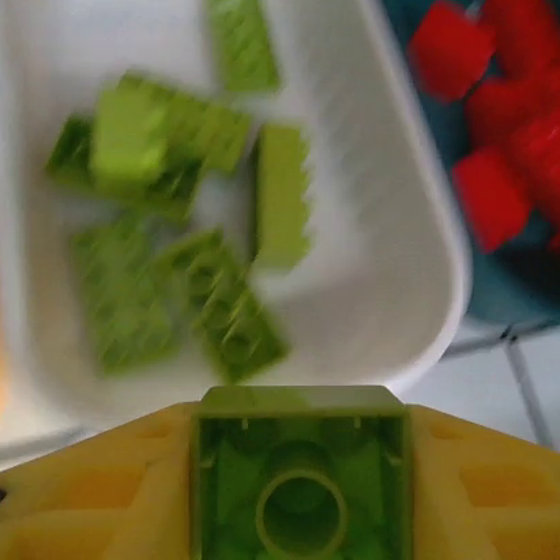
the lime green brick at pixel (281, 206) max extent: 2.6 inches
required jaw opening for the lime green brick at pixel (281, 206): 0.9 inches
